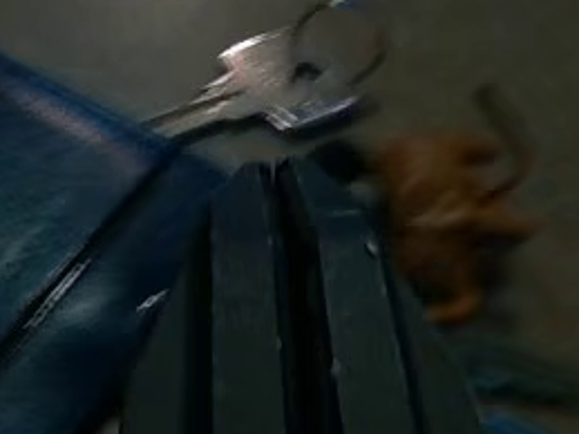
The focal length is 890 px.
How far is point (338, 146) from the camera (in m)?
0.170
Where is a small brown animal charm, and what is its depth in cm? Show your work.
Position in the image: (454, 227)
Edges: (422, 134), (500, 265)
Size in the image = √((500 - 422)² + (265 - 134)²) = 152 px
True size ≈ 2.8 cm
Depth = focal length · true size / size in the image = 890 · 2.8 / 152 = 16.4 cm
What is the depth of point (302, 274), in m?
0.080
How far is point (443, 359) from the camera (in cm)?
7.4
